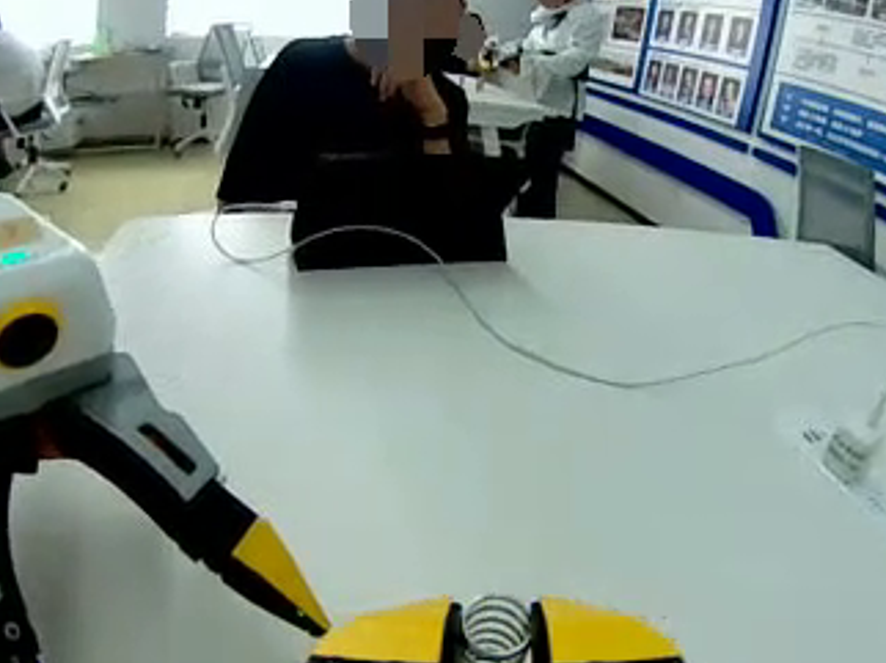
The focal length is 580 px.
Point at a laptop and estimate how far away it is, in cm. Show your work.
Position in the image: (441, 199)
Edge pixels: (298, 211), (504, 211)
Span in pixels = 504 - 298 = 206 px
True span ≈ 20.9 cm
Depth = focal length * true span / span in pixels = 580 * 20.9 / 206 = 58.8 cm
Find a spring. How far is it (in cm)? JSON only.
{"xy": [496, 623], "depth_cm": 11.5}
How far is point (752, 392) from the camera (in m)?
0.464
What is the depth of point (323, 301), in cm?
49.2
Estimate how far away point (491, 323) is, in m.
0.502
